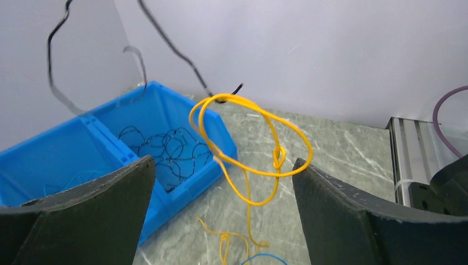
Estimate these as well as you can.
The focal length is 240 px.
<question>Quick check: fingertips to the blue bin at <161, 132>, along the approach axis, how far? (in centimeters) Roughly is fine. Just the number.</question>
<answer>26</answer>
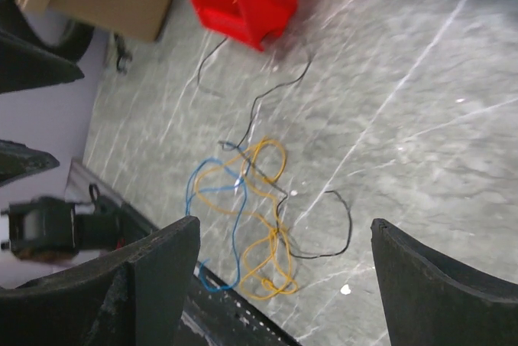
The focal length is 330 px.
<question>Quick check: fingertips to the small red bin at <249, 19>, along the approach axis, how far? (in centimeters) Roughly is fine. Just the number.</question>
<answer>25</answer>
